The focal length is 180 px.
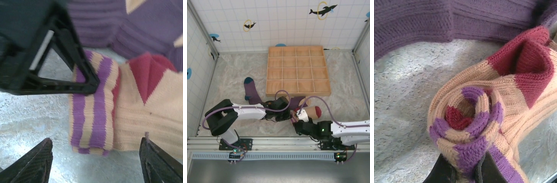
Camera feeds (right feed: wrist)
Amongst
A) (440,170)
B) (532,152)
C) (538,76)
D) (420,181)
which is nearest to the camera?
(440,170)

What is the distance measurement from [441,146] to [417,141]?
0.03 meters

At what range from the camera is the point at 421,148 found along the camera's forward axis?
10.4 centimetres

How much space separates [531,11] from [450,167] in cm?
10.1

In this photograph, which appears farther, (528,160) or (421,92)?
(528,160)

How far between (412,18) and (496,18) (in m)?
0.05

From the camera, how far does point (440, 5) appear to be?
2.73 inches

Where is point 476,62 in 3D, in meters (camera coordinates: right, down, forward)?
(0.007, -0.017, 0.108)

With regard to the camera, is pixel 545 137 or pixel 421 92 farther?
pixel 545 137

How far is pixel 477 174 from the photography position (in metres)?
0.06

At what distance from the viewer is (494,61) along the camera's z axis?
3.74 inches

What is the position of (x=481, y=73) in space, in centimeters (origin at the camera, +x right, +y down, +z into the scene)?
(0.8, -1.0, 9.6)

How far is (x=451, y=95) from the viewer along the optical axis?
0.09 metres

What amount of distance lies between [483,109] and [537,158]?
0.15 meters

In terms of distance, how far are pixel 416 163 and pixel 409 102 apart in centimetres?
3.9

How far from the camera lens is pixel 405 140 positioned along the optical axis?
96 millimetres

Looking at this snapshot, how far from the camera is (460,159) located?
0.07m

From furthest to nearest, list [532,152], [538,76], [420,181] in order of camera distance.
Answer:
[532,152] → [420,181] → [538,76]

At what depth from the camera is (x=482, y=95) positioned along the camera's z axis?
8.1 centimetres

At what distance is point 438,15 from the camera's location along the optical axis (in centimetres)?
7.1

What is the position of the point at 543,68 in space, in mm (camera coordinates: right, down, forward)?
(39, -12, 91)

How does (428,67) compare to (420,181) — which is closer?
(428,67)

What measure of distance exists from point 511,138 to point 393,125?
7.3 centimetres
